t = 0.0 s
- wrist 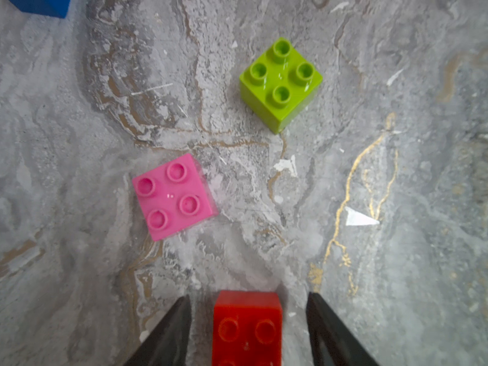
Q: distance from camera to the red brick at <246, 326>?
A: approximately 8.9 centimeters
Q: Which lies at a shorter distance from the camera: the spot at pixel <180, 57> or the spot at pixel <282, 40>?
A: the spot at pixel <282, 40>
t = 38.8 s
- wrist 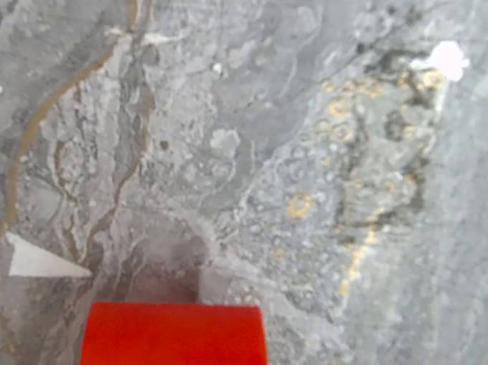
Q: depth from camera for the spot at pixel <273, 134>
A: approximately 10.0 centimeters
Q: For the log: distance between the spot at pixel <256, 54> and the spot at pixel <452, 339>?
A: approximately 7.6 centimeters
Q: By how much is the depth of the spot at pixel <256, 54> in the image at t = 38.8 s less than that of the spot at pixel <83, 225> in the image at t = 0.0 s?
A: 2.5 centimeters
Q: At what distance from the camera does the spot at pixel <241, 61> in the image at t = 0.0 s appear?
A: approximately 12.9 centimeters
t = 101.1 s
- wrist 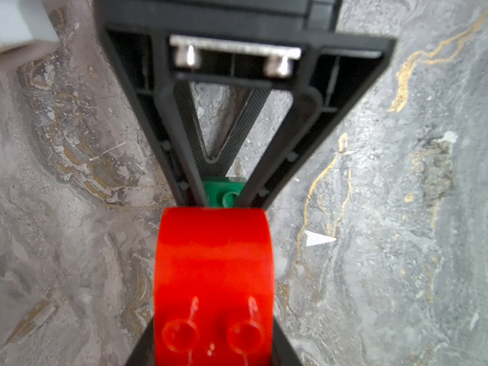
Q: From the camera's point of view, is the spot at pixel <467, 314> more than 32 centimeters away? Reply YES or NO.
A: NO
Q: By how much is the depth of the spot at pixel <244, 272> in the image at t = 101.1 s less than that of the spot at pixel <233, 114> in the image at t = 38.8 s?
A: 2.6 centimeters
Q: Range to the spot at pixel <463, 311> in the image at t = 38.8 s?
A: approximately 11.8 centimeters
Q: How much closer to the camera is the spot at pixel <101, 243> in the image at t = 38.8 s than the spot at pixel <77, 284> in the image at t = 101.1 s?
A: 6.1 centimeters
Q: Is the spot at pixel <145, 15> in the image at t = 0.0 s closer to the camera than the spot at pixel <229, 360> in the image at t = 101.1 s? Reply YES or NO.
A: NO
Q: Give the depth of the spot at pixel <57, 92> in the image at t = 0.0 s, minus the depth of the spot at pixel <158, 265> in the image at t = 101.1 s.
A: 6.4 centimeters
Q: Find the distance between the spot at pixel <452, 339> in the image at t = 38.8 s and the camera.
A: approximately 11.9 centimeters
